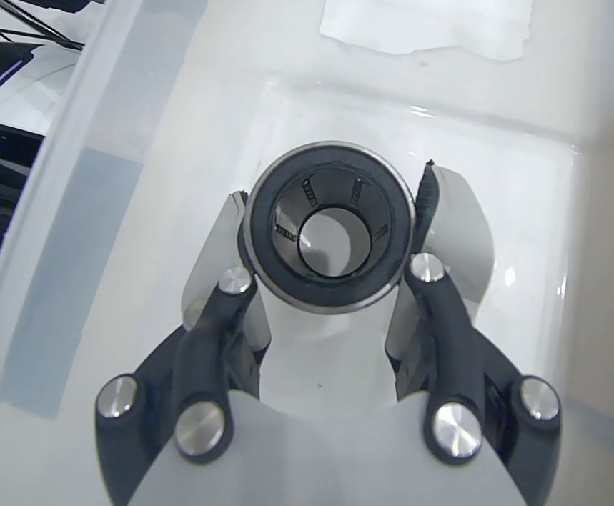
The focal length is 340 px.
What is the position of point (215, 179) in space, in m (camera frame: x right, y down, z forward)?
(-0.048, -0.038, 0.177)

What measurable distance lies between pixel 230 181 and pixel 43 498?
0.169m

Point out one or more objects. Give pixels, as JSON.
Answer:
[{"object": "bearing", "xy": [328, 258]}]

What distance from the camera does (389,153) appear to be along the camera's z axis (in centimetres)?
16.8

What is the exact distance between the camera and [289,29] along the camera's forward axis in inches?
5.44

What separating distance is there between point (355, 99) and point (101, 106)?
0.407 feet

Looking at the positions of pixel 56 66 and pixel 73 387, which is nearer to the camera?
pixel 73 387

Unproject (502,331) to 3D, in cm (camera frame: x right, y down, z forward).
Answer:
(9.2, 3.8, 15.9)

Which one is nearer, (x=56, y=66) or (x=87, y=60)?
(x=87, y=60)

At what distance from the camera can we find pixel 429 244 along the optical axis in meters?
0.096

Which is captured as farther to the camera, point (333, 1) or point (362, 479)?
point (333, 1)

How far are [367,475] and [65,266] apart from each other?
0.081 metres

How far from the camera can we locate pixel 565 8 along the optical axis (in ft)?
0.281

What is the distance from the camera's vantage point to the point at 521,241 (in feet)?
0.522

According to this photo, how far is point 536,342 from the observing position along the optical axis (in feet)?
0.517

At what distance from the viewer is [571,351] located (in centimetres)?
14.8

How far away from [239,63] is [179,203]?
80 mm

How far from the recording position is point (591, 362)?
0.136 m
